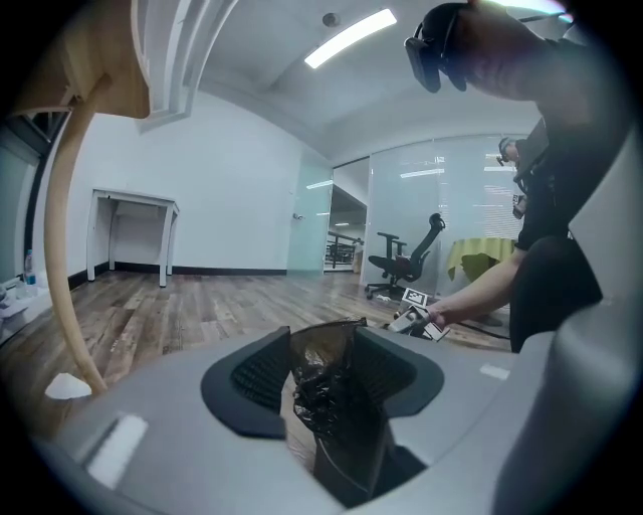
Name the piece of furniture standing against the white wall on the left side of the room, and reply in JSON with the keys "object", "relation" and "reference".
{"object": "white table", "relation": "next to", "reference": "white wall"}
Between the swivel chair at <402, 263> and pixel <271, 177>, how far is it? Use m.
2.24
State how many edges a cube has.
12 edges
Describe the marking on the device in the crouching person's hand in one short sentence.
It has black-and-white square marker patterns on it.
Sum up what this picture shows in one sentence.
A fisheye view of an office-like room shows a gripper around a crumpled black plastic bag while a person wearing a headset crouches on the right.
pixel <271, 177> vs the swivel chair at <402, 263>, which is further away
pixel <271, 177>
